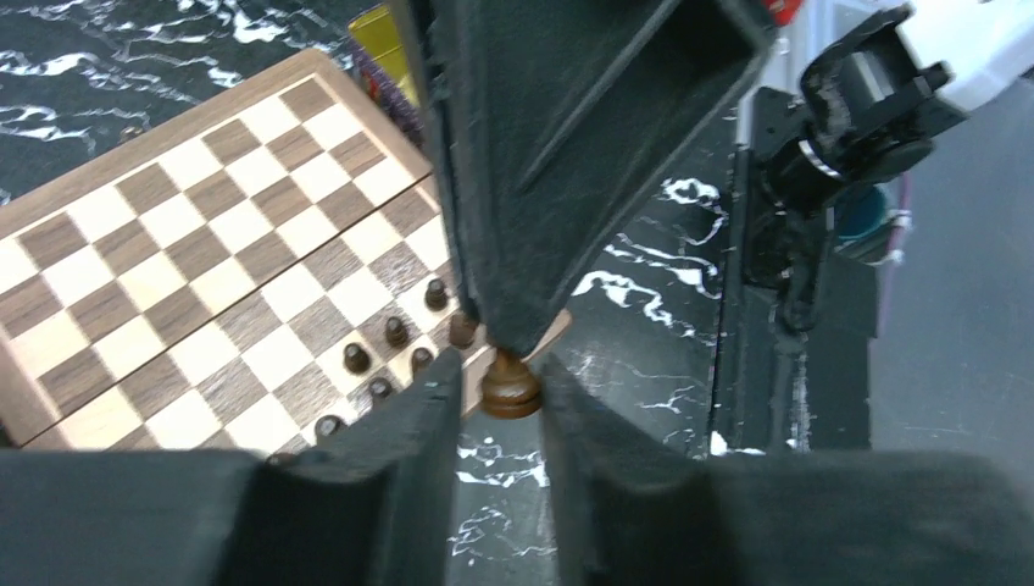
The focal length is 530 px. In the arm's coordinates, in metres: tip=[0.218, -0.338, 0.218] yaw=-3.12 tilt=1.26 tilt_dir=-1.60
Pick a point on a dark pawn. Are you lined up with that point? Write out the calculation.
Dark pawn: pixel (356, 359)
Going straight down, the gripper lands at: (499, 360)
Gap right in the image ≈ -0.061 m
Gap up in the image ≈ 0.042 m
Image right, in the arm's axes = (cos(yaw), sin(yaw)) = (cos(-3.12), sin(-3.12)) = (-1.000, -0.022)
Image up, in the arm's axes = (-sin(yaw), cos(yaw)) = (0.022, -1.000)
Move = gap right * image right + gap up * image up = -0.061 * (-1.000, -0.022) + 0.042 * (0.022, -1.000) = (0.062, -0.041) m
Goal = tip + move = (0.218, -0.338) + (0.062, -0.041) = (0.280, -0.379) m
Length of the move = sqrt(0.062^2 + (-0.041)^2) = 0.074 m
Lined up (within 0.02 m)? 0.074 >= 0.02, so no
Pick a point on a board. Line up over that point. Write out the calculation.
Board: pixel (227, 250)
Going straight down, the gripper lands at: (499, 360)
Gap right in the image ≈ -0.150 m
Gap up in the image ≈ 0.112 m
Image right, in the arm's axes = (cos(yaw), sin(yaw)) = (cos(-3.12), sin(-3.12)) = (-1.000, -0.022)
Image up, in the arm's axes = (-sin(yaw), cos(yaw)) = (0.022, -1.000)
Move = gap right * image right + gap up * image up = -0.150 * (-1.000, -0.022) + 0.112 * (0.022, -1.000) = (0.152, -0.109) m
Goal = tip + move = (0.218, -0.338) + (0.152, -0.109) = (0.370, -0.447) m
Length of the move = sqrt(0.152^2 + (-0.109)^2) = 0.187 m
Lined up before the move (within 0.02 m)? 0.187 >= 0.02, so no
